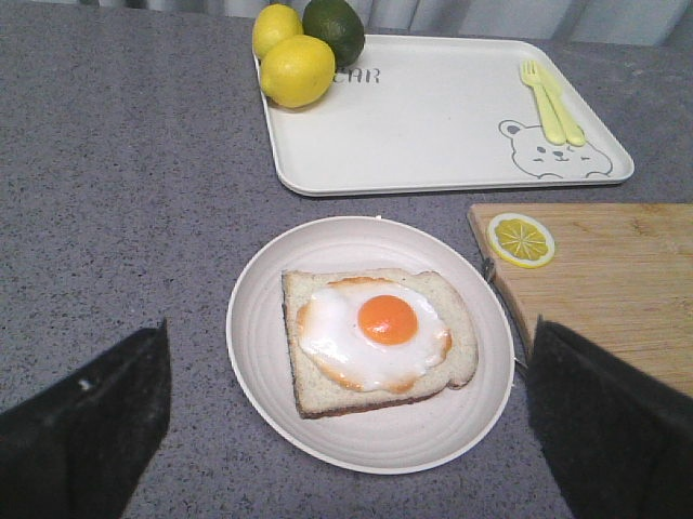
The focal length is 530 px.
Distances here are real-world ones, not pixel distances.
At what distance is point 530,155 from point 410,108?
0.448ft

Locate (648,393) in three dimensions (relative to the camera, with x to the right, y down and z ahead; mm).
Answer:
(43, 23, 77)

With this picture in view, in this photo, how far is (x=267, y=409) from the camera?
327mm

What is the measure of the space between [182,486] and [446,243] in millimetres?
276

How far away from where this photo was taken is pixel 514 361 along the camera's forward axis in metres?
0.364

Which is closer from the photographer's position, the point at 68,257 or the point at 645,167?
the point at 68,257

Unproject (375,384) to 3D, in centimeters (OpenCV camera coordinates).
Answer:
(1.8, 9.6, 34.2)

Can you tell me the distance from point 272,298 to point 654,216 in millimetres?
372

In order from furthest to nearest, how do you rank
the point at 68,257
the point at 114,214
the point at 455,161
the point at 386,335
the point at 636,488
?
the point at 455,161 > the point at 114,214 > the point at 68,257 > the point at 386,335 > the point at 636,488

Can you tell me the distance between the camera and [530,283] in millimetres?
428

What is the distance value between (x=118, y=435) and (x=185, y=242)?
0.349 m

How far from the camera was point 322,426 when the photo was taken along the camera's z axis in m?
0.336

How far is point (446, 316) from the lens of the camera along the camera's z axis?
38.9 centimetres

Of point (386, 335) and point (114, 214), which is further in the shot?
point (114, 214)

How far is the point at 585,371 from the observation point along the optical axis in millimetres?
86

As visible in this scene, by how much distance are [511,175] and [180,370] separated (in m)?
0.364

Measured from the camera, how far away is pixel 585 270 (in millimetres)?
451

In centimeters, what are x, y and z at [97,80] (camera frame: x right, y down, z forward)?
(-24.8, -15.5, 53.3)

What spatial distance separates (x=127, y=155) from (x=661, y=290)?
473 mm

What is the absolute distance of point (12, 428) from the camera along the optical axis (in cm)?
6.8

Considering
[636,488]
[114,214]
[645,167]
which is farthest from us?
[645,167]

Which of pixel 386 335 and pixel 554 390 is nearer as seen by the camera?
pixel 554 390

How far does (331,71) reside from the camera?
1.776 ft
